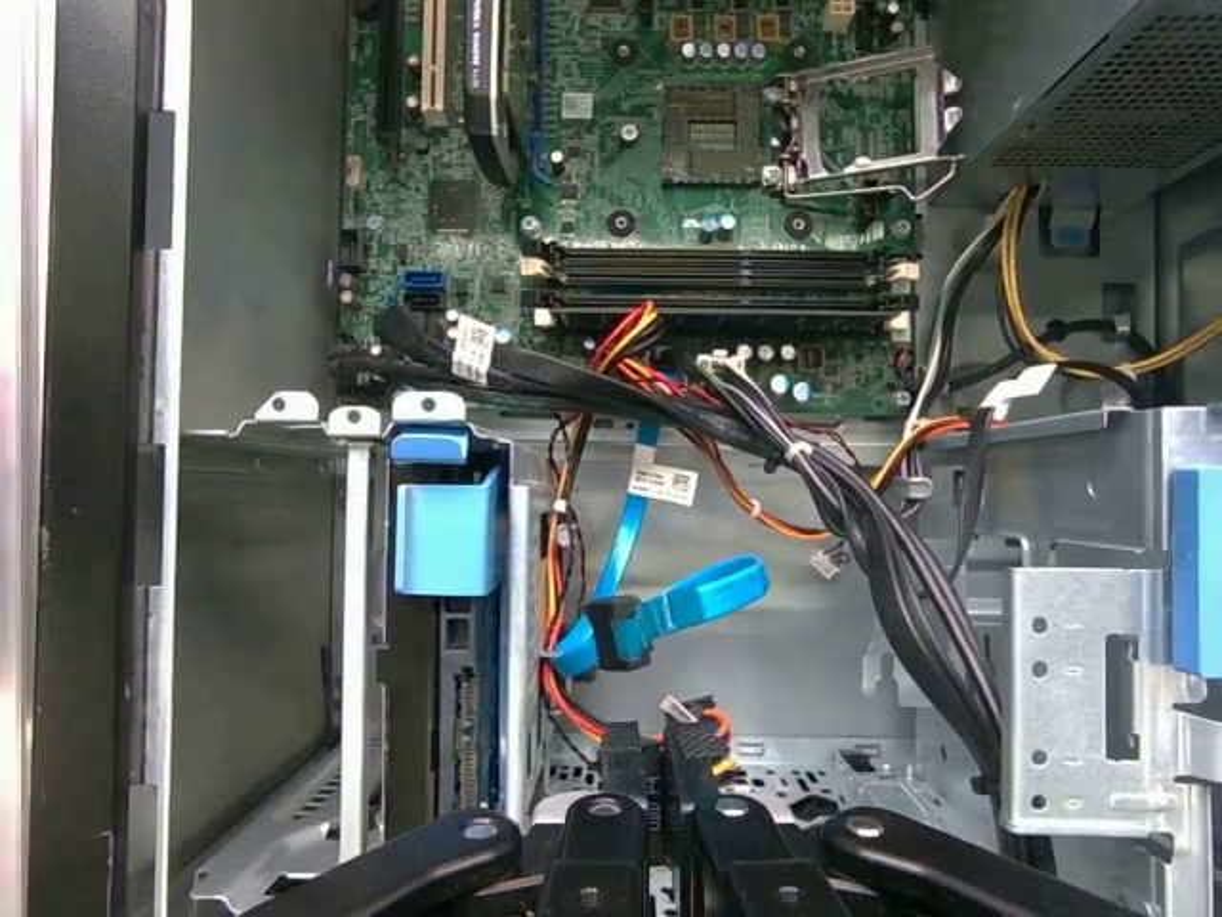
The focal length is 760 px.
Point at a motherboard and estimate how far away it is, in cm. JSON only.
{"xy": [562, 163], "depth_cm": 31.6}
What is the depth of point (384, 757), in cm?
18.2
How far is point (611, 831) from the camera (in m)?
0.105
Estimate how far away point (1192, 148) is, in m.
0.270
